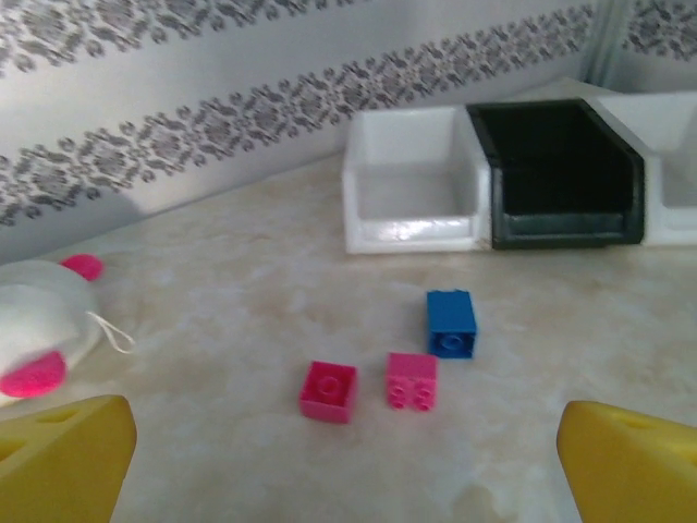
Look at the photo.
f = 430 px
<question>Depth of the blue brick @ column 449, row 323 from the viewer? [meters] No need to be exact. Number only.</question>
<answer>0.29</answer>
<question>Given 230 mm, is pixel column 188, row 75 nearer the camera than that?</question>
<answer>no</answer>
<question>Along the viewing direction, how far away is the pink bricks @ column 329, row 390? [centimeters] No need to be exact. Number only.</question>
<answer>28</answer>
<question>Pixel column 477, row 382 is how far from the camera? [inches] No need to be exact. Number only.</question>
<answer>11</answer>
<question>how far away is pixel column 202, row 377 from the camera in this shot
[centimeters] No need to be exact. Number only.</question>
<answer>31</answer>
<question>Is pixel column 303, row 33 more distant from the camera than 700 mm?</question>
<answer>no</answer>
